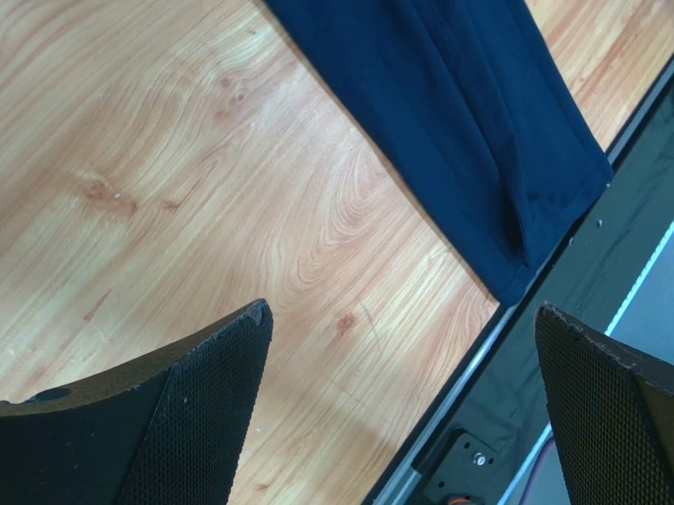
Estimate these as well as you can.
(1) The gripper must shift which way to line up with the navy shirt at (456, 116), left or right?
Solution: right
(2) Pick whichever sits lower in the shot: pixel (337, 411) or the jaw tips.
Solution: pixel (337, 411)
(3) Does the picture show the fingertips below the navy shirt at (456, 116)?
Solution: yes
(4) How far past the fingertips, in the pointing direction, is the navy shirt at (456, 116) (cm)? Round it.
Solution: around 22 cm
